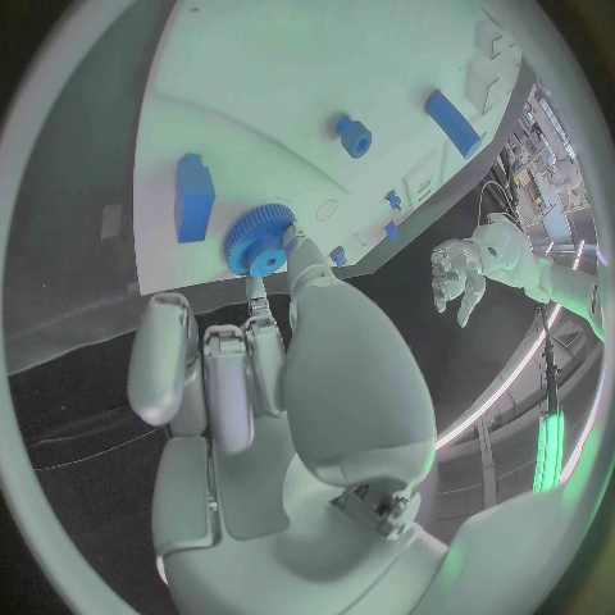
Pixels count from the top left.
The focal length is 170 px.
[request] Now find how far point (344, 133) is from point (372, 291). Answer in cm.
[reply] Roughly 99.9 cm.
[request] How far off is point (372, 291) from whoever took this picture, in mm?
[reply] Roughly 978 mm.
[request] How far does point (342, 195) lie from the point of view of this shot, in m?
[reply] Roughly 0.140 m.
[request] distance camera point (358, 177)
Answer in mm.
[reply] Roughly 112 mm.
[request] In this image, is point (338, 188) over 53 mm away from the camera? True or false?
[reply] True.
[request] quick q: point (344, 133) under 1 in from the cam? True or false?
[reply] False.
